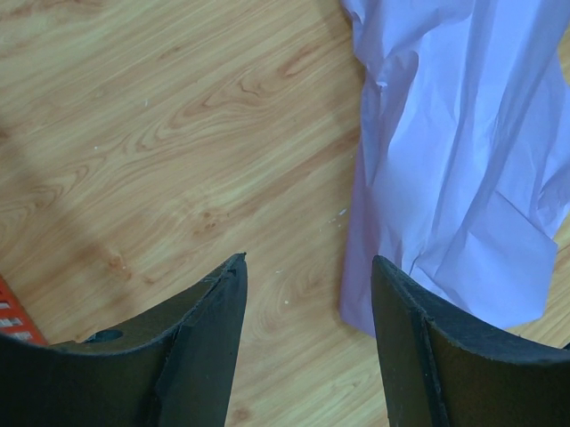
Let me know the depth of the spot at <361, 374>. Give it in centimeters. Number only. 32.7
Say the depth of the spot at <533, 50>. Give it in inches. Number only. 10.7
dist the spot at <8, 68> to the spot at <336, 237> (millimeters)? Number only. 364
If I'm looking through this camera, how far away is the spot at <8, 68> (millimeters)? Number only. 399
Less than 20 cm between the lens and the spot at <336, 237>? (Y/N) N
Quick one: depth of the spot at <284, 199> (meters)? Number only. 0.359
